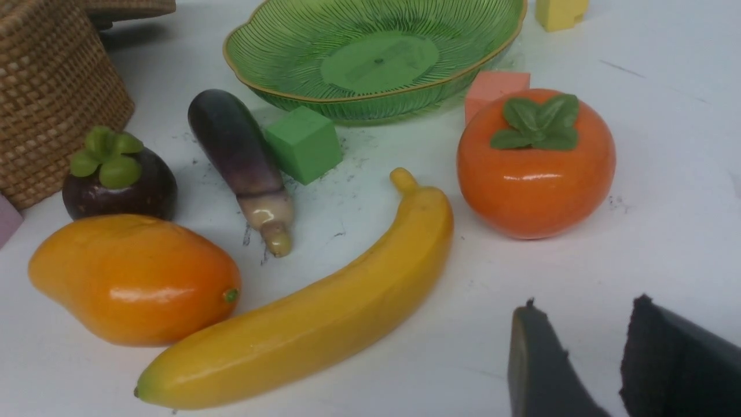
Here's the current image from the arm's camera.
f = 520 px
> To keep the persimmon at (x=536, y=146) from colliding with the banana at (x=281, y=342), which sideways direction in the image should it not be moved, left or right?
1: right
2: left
2
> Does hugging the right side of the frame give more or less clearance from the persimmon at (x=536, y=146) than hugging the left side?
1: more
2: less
2
